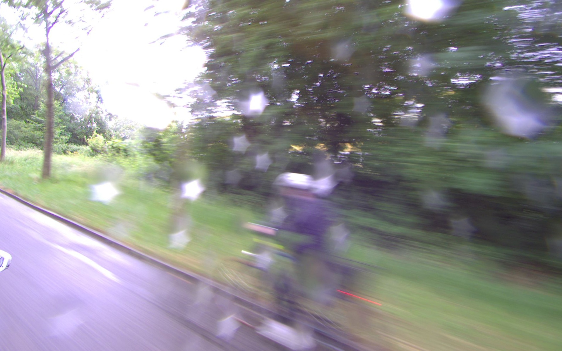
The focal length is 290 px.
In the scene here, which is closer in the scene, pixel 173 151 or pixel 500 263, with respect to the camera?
pixel 500 263

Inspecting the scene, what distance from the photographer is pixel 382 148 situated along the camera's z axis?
8147mm

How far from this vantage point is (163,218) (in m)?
7.66

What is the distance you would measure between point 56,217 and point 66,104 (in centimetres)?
3994

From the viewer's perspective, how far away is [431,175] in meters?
6.55

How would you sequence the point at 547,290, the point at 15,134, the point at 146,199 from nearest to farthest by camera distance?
1. the point at 547,290
2. the point at 146,199
3. the point at 15,134

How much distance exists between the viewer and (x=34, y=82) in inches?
1527

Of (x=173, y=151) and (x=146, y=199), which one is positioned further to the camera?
(x=173, y=151)

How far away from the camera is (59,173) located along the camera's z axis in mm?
13458

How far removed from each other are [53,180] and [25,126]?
1276 inches

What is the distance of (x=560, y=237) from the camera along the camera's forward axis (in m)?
8.08

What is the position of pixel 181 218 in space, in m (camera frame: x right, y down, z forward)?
(-2.43, 0.82, 6.96)

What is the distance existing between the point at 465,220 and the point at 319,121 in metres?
5.31

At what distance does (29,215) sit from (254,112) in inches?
266

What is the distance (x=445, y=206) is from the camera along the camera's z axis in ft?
25.0

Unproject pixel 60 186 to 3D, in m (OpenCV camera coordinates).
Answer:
(-8.34, 0.11, 10.87)

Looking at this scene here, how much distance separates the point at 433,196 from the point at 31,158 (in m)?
27.5

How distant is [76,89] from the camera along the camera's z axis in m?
42.9

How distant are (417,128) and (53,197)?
36.3 ft

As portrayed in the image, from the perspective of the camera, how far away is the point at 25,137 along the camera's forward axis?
31237 millimetres

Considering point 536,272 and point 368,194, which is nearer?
point 536,272

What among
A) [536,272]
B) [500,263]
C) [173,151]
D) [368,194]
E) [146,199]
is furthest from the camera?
[173,151]

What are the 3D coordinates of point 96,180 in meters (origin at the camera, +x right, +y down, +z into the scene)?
(-8.74, -0.15, 13.61)
